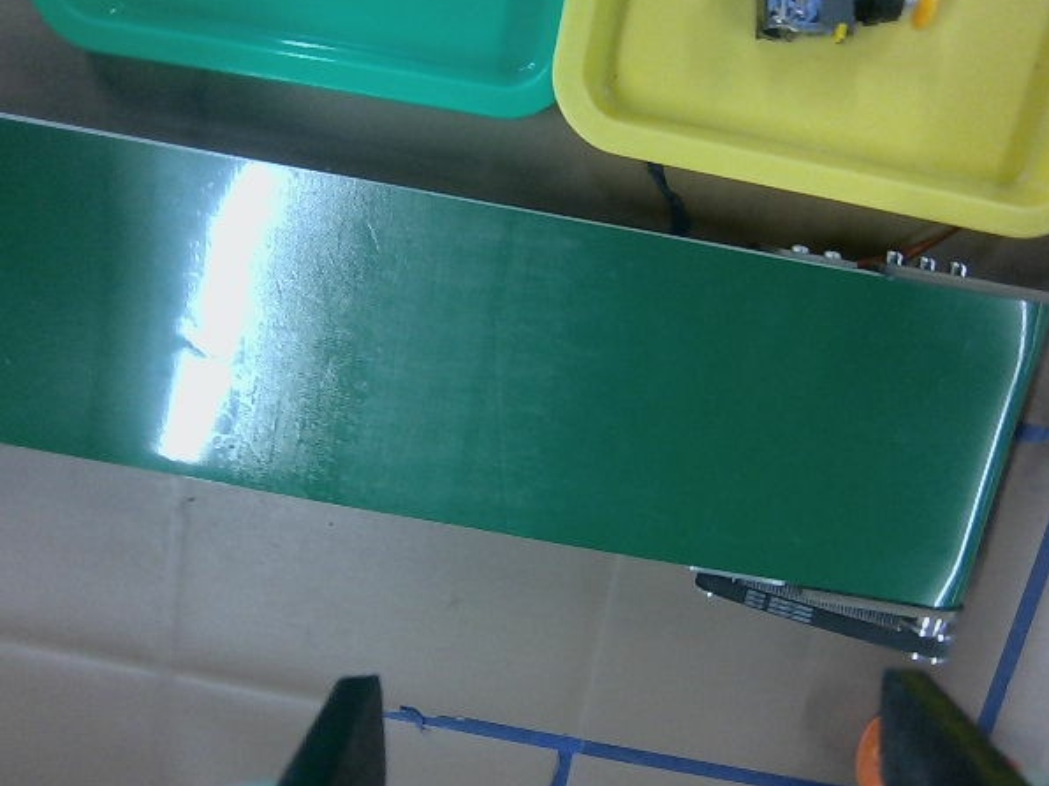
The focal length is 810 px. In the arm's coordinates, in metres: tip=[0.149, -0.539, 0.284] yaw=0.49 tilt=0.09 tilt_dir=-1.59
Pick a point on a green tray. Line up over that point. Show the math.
Green tray: at (463, 43)
Where the gripper would land: (614, 443)
Offset right in the picture ≈ -0.073 m
Offset up in the picture ≈ 0.190 m
Picture right, in the arm's axes = (cos(yaw), sin(yaw)) = (cos(0.49), sin(0.49)) = (0.882, 0.471)
Picture up, in the arm's axes = (-sin(yaw), cos(yaw)) = (-0.471, 0.882)
Move = offset right * picture right + offset up * picture up = -0.073 * (0.882, 0.471) + 0.190 * (-0.471, 0.882) = (-0.154, 0.133) m
Goal = tip + move = (0.149, -0.539) + (-0.154, 0.133) = (-0.005, -0.406) m
Distance to move = sqrt((-0.154)^2 + 0.133^2) = 0.203 m
Lined up already (within 0.02 m)? 0.203 >= 0.02, so no
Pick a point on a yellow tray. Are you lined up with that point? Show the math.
Yellow tray: at (979, 122)
Where the gripper would land: (614, 443)
Offset right in the picture ≈ 0.184 m
Offset up in the picture ≈ 0.149 m
Picture right, in the arm's axes = (cos(yaw), sin(yaw)) = (cos(0.49), sin(0.49)) = (0.882, 0.471)
Picture up, in the arm's axes = (-sin(yaw), cos(yaw)) = (-0.471, 0.882)
Move = offset right * picture right + offset up * picture up = 0.184 * (0.882, 0.471) + 0.149 * (-0.471, 0.882) = (0.092, 0.218) m
Goal = tip + move = (0.149, -0.539) + (0.092, 0.218) = (0.241, -0.321) m
Distance to move = sqrt(0.092^2 + 0.218^2) = 0.237 m
Lined up (within 0.02 m)? 0.237 >= 0.02, so no
